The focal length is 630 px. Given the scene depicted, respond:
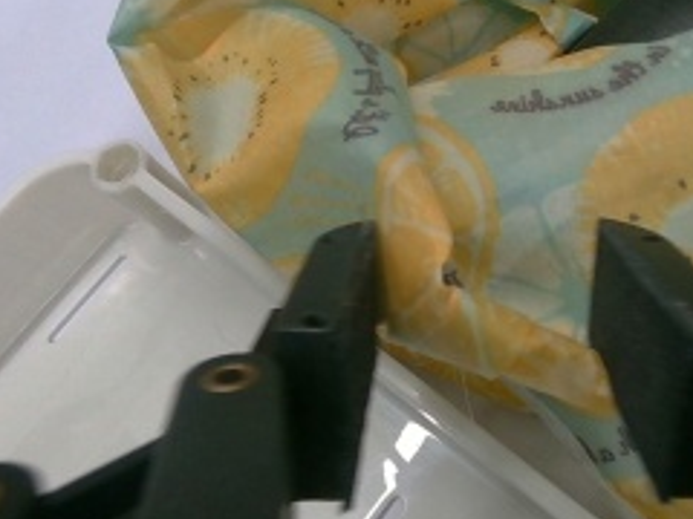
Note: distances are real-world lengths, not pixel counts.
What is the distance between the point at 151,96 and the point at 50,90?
0.491 feet

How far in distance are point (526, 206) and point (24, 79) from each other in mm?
231

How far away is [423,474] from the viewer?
0.164m

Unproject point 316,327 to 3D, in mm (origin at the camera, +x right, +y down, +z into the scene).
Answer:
(-3, 8, 75)

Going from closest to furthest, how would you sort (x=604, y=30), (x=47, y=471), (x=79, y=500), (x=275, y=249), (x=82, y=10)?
(x=79, y=500), (x=275, y=249), (x=604, y=30), (x=47, y=471), (x=82, y=10)

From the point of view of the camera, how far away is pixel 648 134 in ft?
0.326

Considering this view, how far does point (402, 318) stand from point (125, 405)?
126mm

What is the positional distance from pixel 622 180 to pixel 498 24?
7.9 centimetres

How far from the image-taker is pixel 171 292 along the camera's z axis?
205mm

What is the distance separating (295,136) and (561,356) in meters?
0.055

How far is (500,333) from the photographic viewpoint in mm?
96

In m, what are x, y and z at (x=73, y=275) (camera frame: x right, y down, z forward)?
(-0.088, 0.005, 0.216)

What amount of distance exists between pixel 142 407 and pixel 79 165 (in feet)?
0.240

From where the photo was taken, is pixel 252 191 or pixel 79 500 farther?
pixel 252 191

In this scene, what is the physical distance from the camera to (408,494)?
16.4 cm

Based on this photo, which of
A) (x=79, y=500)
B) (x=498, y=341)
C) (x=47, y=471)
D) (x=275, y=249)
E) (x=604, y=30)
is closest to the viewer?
(x=79, y=500)

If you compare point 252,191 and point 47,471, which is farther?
point 47,471

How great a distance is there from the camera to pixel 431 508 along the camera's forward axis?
161mm

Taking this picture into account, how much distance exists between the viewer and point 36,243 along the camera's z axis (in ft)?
0.659

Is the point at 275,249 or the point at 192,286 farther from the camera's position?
the point at 192,286

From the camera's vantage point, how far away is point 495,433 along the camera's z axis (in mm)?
161

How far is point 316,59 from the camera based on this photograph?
10.7 centimetres

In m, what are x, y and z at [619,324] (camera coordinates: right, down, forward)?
(0.038, 0.009, 0.084)
